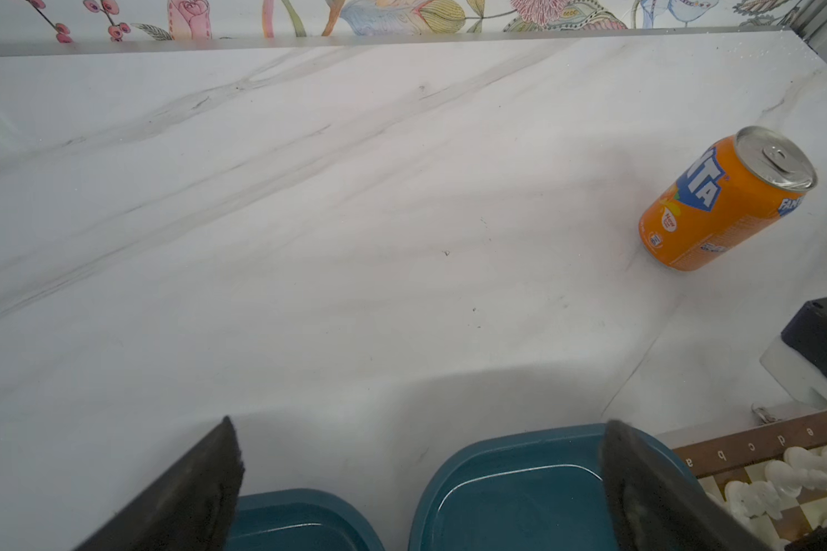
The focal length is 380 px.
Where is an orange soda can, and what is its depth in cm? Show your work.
Location: (746, 183)
Opposite edges: (699, 158), (748, 237)
Apparent size = √((748 − 699)² + (237 − 158)²) = 93 px
True size ≈ 6.6 cm
Depth = focal length × true size ÷ apparent size = 380 × 6.6 ÷ 93 = 27.0 cm
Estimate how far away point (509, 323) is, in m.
0.307
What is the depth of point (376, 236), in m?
0.335
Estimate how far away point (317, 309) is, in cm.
29.8
